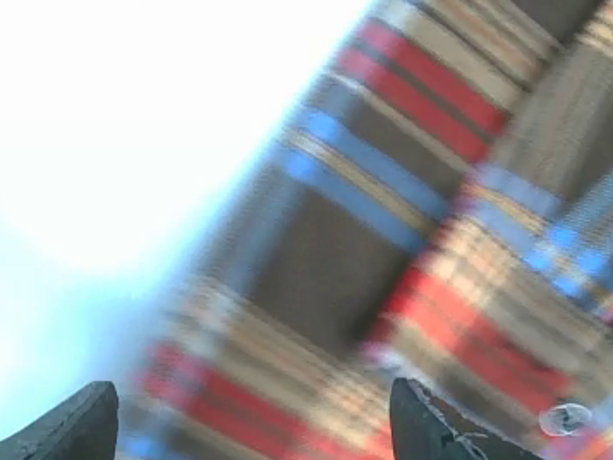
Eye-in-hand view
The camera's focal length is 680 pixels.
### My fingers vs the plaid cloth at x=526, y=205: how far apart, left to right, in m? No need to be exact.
right by 0.09 m

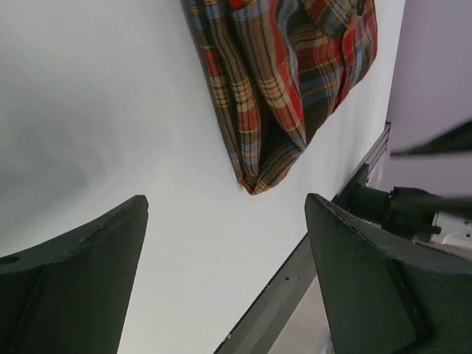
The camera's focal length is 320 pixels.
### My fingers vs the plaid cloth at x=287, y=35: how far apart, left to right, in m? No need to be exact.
right by 0.04 m

